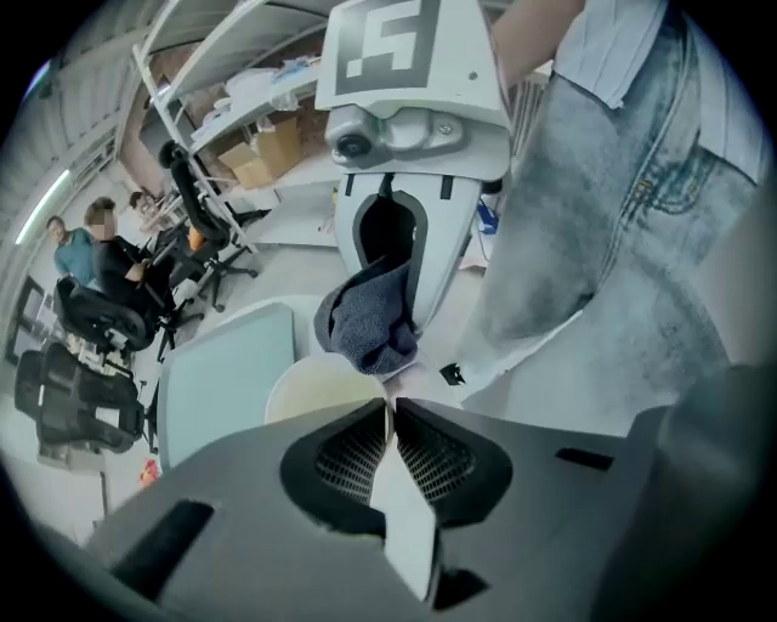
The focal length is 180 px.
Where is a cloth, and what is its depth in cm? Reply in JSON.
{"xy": [362, 322], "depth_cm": 10.2}
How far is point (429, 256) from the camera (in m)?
0.10
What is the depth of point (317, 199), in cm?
145.3
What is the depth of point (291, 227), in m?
1.30
